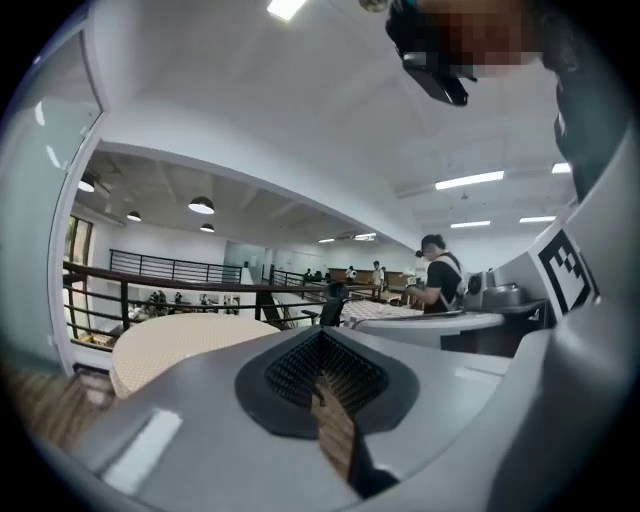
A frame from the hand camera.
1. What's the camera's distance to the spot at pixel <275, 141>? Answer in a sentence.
The camera is separated from the spot at pixel <275, 141> by 2.10 metres.
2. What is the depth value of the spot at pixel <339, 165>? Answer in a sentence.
In camera coordinates, the spot at pixel <339, 165> has a depth of 3.15 metres.
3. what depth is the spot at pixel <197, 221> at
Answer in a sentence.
The camera is separated from the spot at pixel <197, 221> by 6.96 metres.
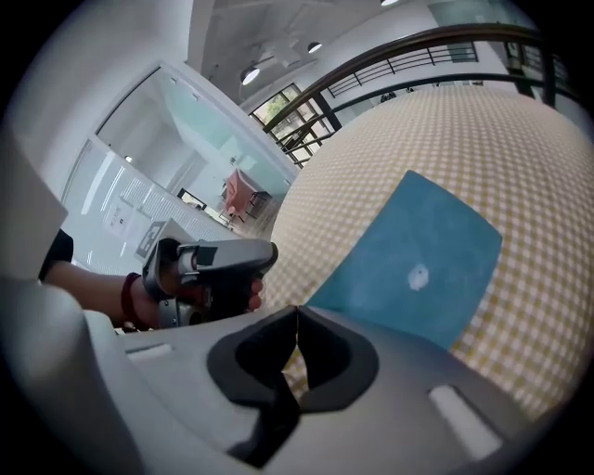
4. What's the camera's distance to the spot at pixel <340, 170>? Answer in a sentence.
The camera is separated from the spot at pixel <340, 170> by 0.41 metres.
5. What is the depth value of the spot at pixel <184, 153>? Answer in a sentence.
In camera coordinates, the spot at pixel <184, 153> has a depth of 3.36 metres.
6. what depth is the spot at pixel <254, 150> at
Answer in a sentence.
The camera is separated from the spot at pixel <254, 150> by 1.80 metres.
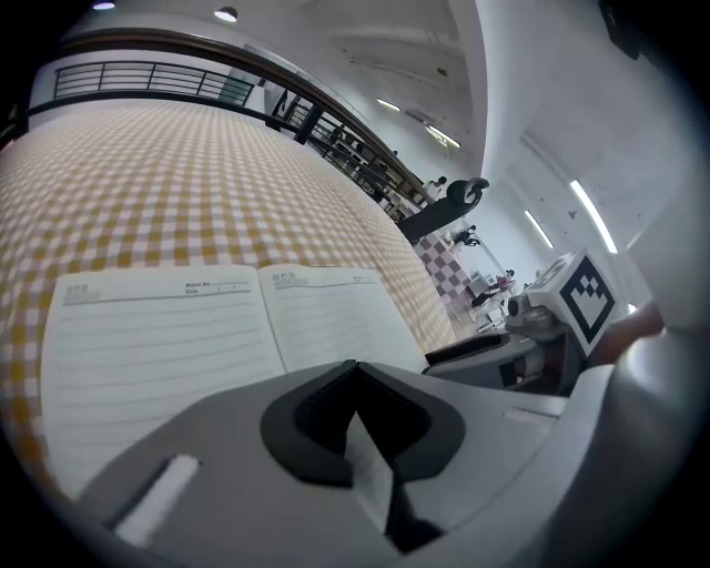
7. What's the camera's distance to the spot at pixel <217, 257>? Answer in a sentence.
The camera is separated from the spot at pixel <217, 257> by 0.12 metres.
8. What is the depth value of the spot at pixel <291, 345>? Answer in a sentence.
In camera coordinates, the spot at pixel <291, 345> has a depth of 0.12 metres.
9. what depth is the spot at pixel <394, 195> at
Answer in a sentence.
The camera is separated from the spot at pixel <394, 195> by 1.48 metres.
